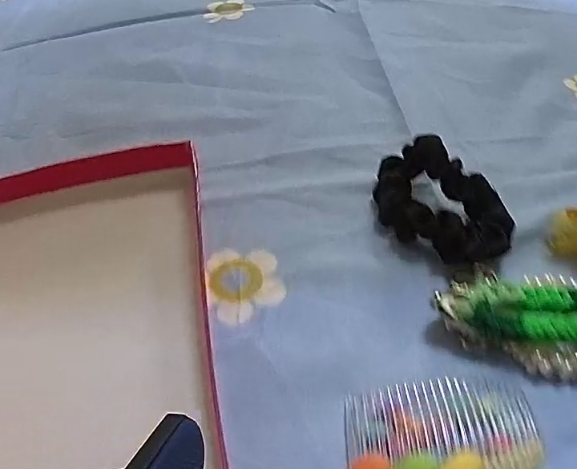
As for the spot at (538, 195) and the spot at (33, 444), the farther away is the spot at (538, 195).
Straight-line distance, the spot at (170, 240) to the spot at (538, 195): twenty-one centimetres.
The distance between the lens and the spot at (484, 183) is twenty-five centimetres.
In camera coordinates, the spot at (170, 240) has a depth of twenty-five centimetres.
The spot at (211, 90) and the spot at (33, 444) sit about twenty-five centimetres from each other.
The spot at (387, 448) sits seventeen centimetres from the camera.
Along the camera's viewing axis, the spot at (103, 137) is thirty-two centimetres out.
In the real scene, the spot at (484, 183) and the spot at (387, 448) are separated by fifteen centimetres, point to point.
